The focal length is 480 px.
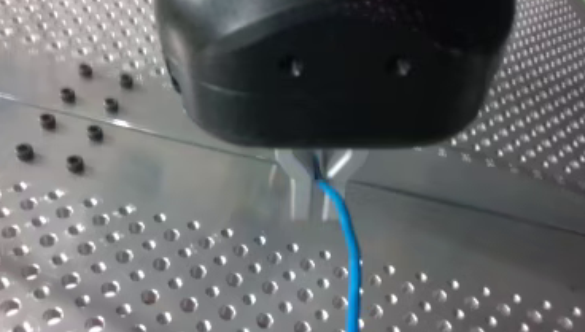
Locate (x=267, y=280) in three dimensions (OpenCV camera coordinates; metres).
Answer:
(-0.014, 0.064, 0.266)

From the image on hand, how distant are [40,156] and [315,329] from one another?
0.194 m

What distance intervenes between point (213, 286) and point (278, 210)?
0.071m

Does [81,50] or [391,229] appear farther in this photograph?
[81,50]

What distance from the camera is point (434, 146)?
0.389 m

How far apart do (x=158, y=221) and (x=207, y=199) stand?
0.111 ft

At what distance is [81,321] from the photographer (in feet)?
0.743

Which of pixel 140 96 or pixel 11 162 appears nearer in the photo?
pixel 11 162

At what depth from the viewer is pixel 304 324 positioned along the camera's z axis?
25.3 centimetres

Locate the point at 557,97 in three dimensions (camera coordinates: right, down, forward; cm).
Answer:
(26.2, -6.7, 48.9)

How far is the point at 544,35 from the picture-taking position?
1.937 feet

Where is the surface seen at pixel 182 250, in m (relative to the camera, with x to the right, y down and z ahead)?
(-0.062, 0.047, 0.268)

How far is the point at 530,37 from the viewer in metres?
0.578

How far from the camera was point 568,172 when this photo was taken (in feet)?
1.325

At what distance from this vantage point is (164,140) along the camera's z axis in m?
0.326

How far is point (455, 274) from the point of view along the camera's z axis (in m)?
0.301

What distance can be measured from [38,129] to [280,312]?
19.3cm

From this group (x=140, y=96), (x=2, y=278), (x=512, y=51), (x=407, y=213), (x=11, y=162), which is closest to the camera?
(x=2, y=278)

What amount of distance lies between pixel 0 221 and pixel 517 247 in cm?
31.7

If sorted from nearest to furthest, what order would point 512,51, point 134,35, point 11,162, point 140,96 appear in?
point 11,162, point 140,96, point 134,35, point 512,51

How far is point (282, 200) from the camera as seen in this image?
0.312m

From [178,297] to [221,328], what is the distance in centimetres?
2.8
